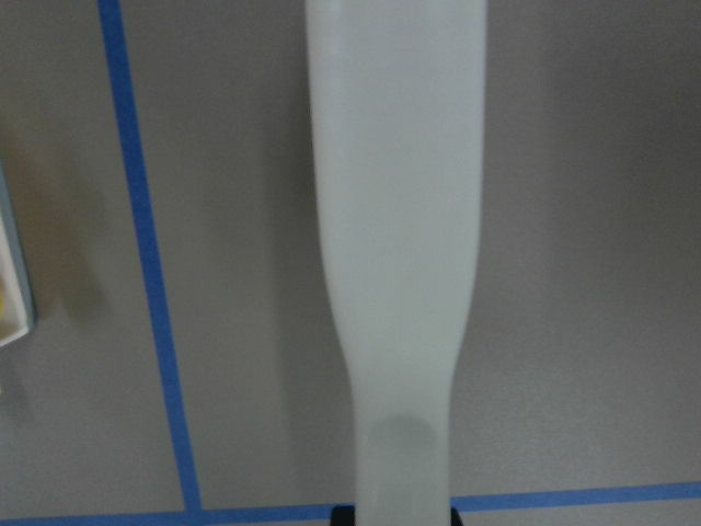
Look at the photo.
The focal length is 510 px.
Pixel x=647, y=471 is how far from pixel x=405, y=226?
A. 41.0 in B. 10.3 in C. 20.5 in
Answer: B.
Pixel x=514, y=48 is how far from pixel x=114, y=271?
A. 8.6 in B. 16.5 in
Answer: A.
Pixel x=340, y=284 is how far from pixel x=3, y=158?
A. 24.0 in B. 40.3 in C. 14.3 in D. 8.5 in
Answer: D.
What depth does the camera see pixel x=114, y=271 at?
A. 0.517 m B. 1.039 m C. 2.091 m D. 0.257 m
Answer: D.
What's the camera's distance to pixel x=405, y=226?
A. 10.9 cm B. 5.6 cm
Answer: A.
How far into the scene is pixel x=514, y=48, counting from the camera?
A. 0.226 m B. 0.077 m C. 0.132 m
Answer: A.
